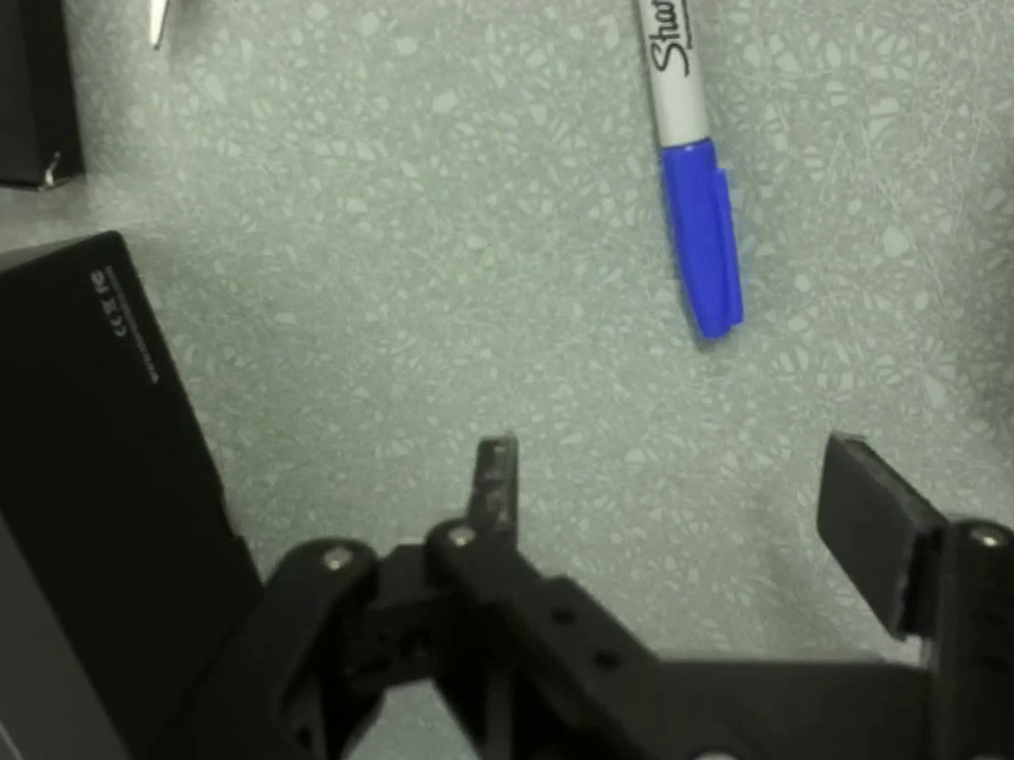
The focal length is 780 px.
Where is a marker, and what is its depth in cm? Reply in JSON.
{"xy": [694, 177], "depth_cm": 19.3}
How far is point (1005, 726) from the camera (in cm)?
7.3
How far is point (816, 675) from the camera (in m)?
0.092
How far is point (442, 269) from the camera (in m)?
0.219
